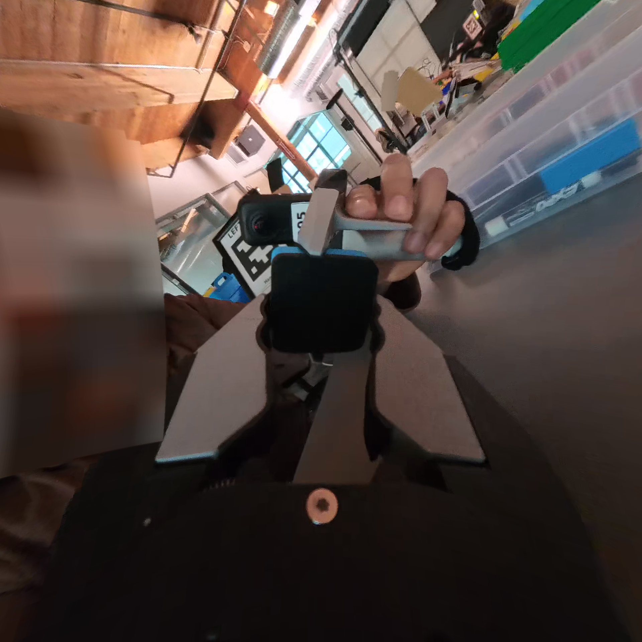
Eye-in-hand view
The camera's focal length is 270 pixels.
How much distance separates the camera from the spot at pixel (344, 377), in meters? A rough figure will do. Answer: It's about 0.34 meters away.
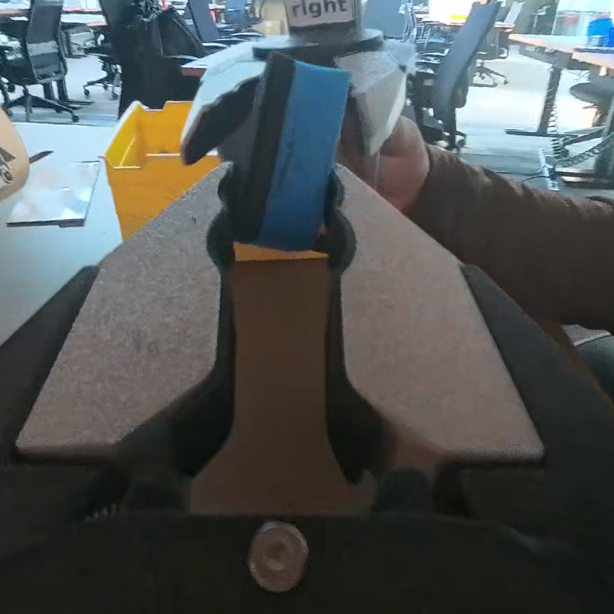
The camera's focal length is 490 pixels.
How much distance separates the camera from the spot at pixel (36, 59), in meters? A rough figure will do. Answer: It's about 3.27 meters away.
